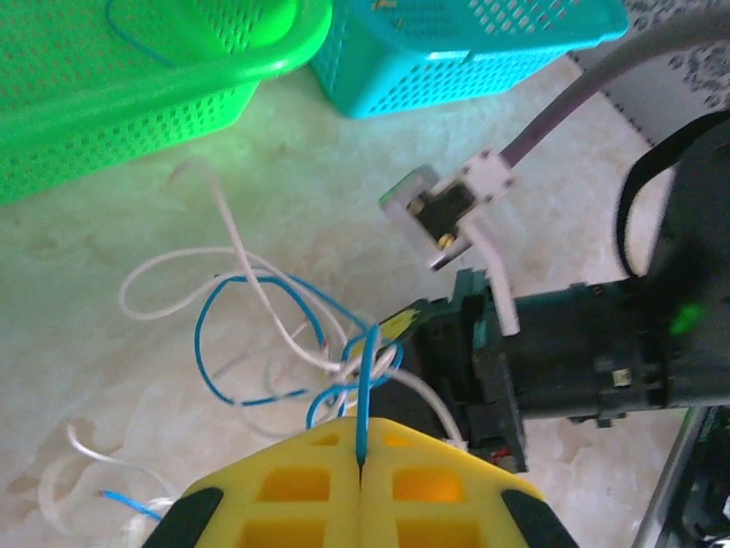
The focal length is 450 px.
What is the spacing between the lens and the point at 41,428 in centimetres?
20.5

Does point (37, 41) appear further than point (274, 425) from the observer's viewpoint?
Yes

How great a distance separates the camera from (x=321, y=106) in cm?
33.9

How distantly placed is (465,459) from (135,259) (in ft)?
0.748

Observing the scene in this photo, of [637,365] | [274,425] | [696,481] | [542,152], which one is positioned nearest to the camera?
[637,365]

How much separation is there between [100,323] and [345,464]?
8.06 inches

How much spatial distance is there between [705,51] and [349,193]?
456 millimetres

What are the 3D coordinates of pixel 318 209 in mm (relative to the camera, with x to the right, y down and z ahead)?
(-26, -46, 305)

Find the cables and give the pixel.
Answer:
(280, 325)

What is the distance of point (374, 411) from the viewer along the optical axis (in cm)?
20.9

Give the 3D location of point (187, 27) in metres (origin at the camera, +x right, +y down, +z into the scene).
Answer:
(-0.118, -0.174, 0.310)

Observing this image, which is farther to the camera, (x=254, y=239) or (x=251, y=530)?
(x=254, y=239)

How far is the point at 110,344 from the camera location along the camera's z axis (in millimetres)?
228

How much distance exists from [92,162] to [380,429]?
0.224 meters

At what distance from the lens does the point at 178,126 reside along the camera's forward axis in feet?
0.813

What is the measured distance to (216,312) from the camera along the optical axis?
25.4cm

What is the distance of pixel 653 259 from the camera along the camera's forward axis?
0.151 m

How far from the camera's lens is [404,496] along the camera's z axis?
73 millimetres
